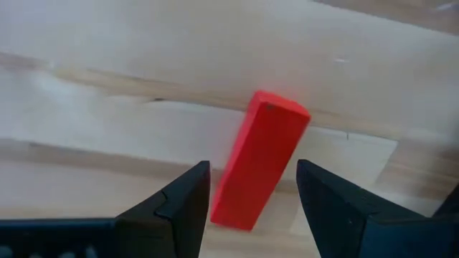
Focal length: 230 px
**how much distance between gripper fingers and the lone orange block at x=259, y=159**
It's 6 mm.

